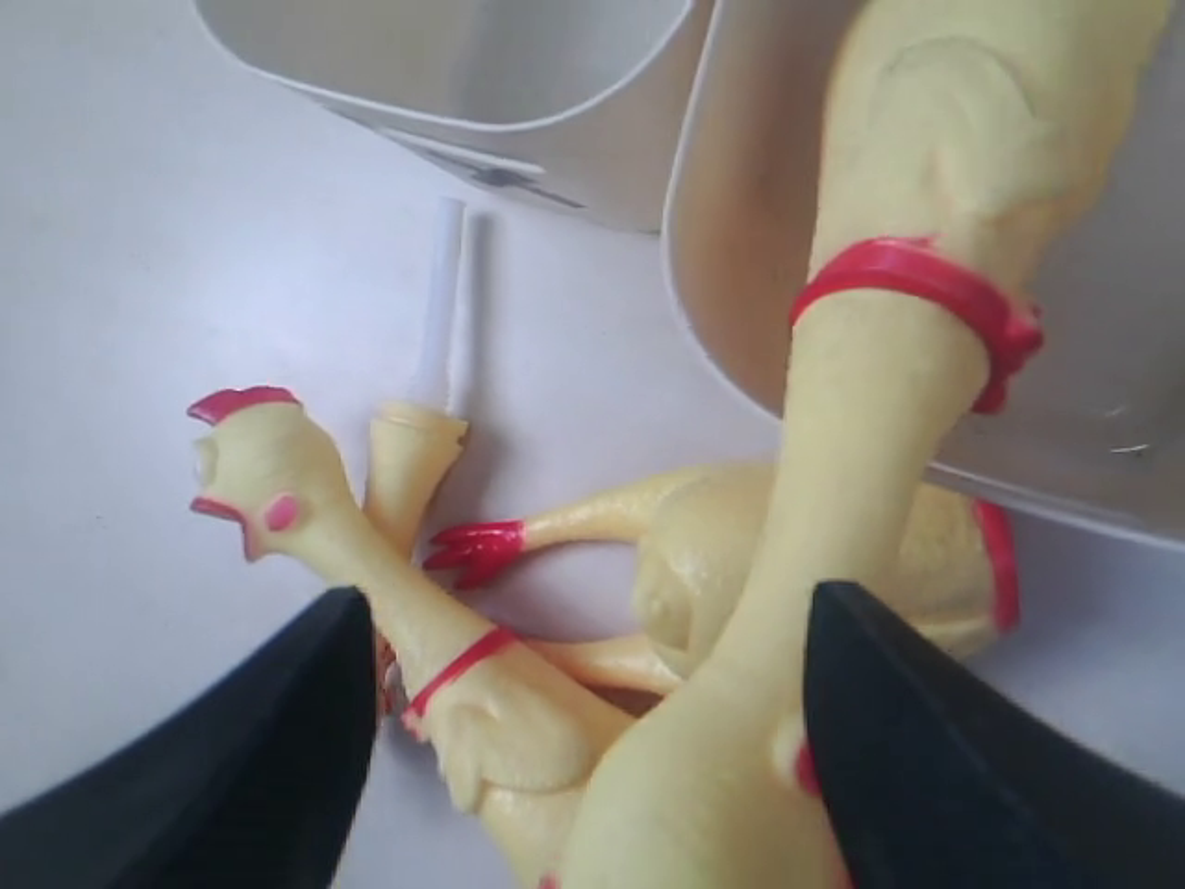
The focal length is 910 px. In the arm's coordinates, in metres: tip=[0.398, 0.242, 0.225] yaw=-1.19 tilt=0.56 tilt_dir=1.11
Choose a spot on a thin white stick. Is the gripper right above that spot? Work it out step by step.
Thin white stick: at (430, 384)
Going straight down, the gripper lands at: (728, 585)
Error right in the picture ≈ -0.172 m
Error up in the picture ≈ 0.056 m
Picture right, in the arm's axes = (cos(yaw), sin(yaw)) = (cos(-1.19), sin(-1.19)) = (0.372, -0.928)
Picture up, in the arm's axes = (-sin(yaw), cos(yaw)) = (0.928, 0.372)
Move = error right × picture right + error up × picture up = -0.172 × (0.372, -0.928) + 0.056 × (0.928, 0.372) = (-0.012, 0.180) m
Goal = tip + move = (0.398, 0.242) + (-0.012, 0.180) = (0.386, 0.422) m
Length of the move = √((-0.012)² + 0.180²) = 0.180 m
Lined up (within 0.02 m)? 0.180 ≥ 0.02, so no
